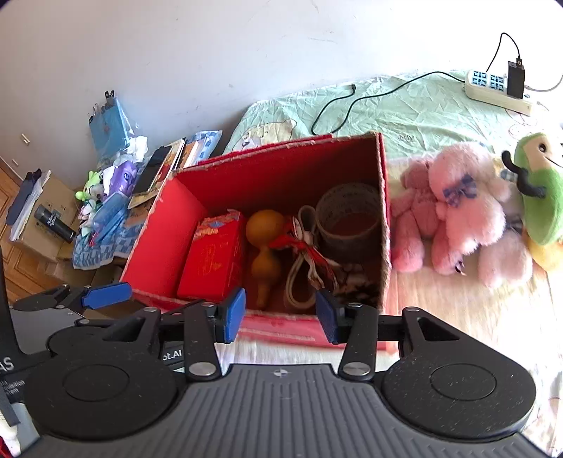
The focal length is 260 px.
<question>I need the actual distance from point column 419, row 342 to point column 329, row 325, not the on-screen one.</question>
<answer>Taking depth into account, point column 419, row 342 and point column 329, row 325 are 4.2 cm apart.</answer>
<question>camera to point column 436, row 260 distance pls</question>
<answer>The z-distance from the camera to point column 436, row 260 is 25.2 cm.</answer>
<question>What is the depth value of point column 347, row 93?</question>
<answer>Point column 347, row 93 appears at a camera distance of 54.6 cm.</answer>
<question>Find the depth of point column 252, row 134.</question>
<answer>The camera's distance to point column 252, row 134 comes out to 59.2 cm.</answer>
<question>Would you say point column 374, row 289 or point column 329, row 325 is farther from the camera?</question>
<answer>Comparing point column 329, row 325 and point column 374, row 289, the more distant object is point column 374, row 289.</answer>
